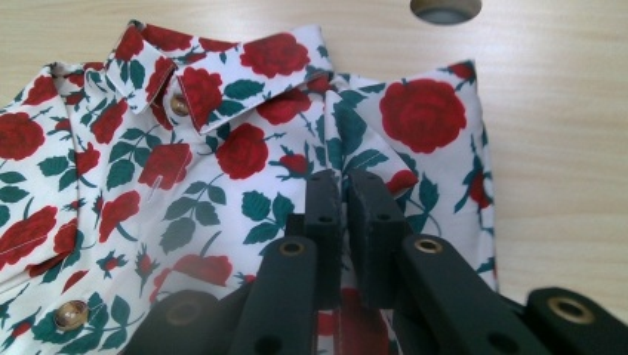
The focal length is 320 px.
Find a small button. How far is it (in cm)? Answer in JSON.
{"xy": [70, 314], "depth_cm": 14.1}
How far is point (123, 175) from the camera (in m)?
0.185
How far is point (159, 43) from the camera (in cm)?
23.8
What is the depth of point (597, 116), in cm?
17.2
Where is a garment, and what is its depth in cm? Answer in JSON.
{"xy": [166, 142], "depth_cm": 19.7}
